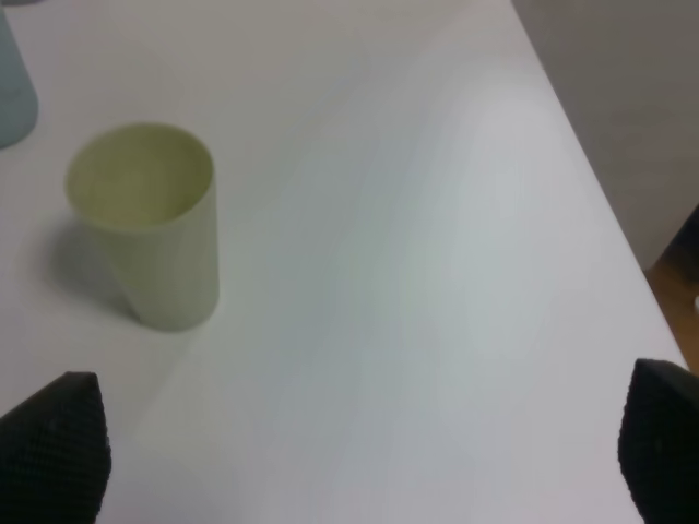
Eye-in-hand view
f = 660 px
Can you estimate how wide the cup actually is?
roughly 2.4 in
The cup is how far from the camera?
roughly 14.0 in
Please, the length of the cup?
roughly 4.5 in
